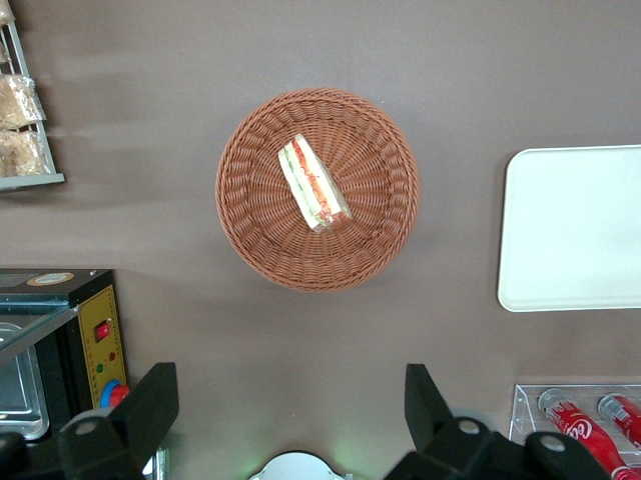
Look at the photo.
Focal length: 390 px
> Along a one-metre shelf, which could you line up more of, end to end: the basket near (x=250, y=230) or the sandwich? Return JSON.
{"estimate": "the sandwich"}
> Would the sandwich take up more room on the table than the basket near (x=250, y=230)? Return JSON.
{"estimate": "no"}
